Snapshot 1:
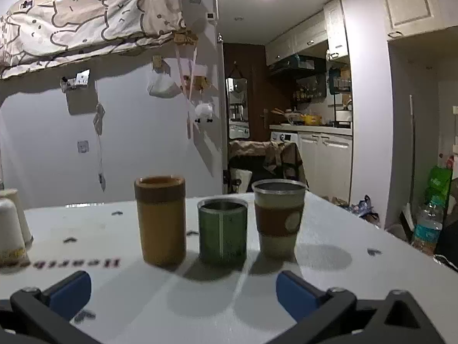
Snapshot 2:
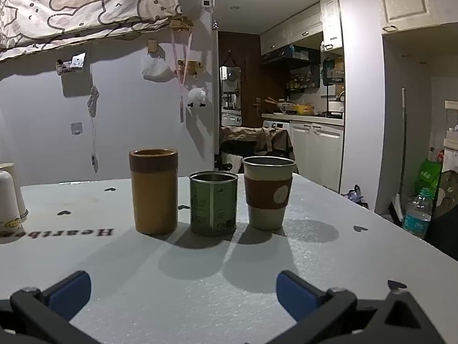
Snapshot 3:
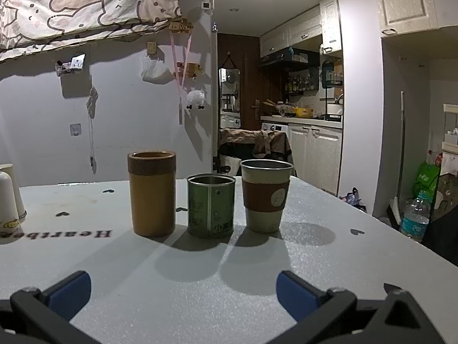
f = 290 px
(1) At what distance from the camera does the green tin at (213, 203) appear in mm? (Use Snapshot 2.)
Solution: ~402 mm
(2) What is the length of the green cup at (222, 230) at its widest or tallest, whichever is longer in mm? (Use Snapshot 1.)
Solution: ~105 mm
